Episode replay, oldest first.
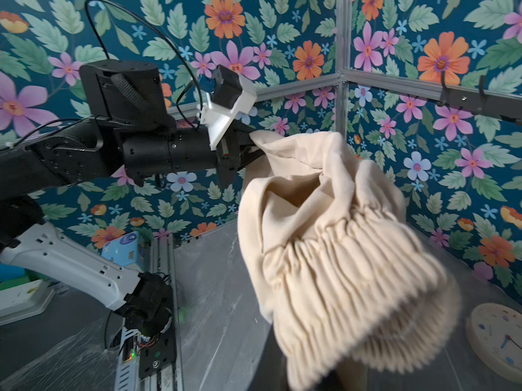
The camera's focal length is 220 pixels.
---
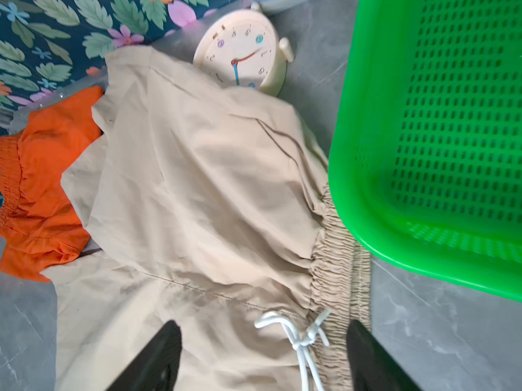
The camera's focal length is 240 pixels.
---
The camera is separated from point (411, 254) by 16.0 centimetres.
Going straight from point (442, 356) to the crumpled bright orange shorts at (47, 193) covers 65.9 centimetres.
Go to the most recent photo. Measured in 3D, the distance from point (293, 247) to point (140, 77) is 37.7 centimetres.
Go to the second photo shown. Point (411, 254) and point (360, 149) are 7.9 centimetres apart.
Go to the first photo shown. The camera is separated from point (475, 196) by 46.7 centimetres.
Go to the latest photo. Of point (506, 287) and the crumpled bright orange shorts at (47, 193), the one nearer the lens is point (506, 287).
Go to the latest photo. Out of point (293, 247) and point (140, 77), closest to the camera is point (293, 247).
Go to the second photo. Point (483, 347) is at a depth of 21.3 centimetres.
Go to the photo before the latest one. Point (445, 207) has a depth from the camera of 54.8 centimetres.
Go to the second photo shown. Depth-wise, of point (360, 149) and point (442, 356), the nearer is point (360, 149).
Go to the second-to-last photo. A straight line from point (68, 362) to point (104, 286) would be 25.5 centimetres long.
